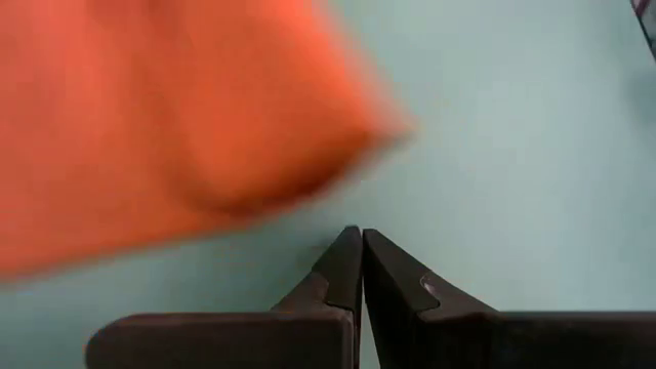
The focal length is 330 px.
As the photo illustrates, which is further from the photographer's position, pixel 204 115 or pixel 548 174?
pixel 548 174

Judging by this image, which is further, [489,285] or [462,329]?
[489,285]

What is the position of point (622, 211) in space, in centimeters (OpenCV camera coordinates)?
(18.5, 1.5, 20.9)

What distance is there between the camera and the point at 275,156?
13.2 centimetres

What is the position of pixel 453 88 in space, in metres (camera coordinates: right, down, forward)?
(0.064, -0.051, 0.172)

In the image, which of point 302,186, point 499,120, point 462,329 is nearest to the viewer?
point 462,329

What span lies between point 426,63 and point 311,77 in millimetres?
67

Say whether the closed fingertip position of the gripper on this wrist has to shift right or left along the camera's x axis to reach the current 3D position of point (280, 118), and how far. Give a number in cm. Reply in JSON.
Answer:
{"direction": "left", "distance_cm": 3.0}

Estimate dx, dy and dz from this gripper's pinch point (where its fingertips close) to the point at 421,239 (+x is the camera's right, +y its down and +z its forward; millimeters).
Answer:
(26, 2, 24)

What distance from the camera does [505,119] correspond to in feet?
0.601

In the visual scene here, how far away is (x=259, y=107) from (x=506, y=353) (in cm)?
12.0

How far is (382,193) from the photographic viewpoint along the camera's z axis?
0.134m

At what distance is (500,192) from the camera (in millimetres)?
163

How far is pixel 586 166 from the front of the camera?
0.206 metres

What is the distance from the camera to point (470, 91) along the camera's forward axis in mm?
177

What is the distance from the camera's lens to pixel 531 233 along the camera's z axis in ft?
0.536

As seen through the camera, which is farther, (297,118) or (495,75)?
(495,75)

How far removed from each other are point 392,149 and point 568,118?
0.149 meters

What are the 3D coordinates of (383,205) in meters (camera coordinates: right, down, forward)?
(0.021, 0.007, 0.132)

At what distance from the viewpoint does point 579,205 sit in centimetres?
19.0

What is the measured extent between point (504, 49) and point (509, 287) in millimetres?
146

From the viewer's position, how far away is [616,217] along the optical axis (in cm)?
20.3

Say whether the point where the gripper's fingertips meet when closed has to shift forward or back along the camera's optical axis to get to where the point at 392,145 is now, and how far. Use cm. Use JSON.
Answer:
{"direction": "forward", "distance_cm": 3.5}

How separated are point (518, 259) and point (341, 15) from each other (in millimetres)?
141

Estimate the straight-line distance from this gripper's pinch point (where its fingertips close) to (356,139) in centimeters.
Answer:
4.7

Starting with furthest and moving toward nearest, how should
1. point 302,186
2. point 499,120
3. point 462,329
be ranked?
point 499,120
point 302,186
point 462,329
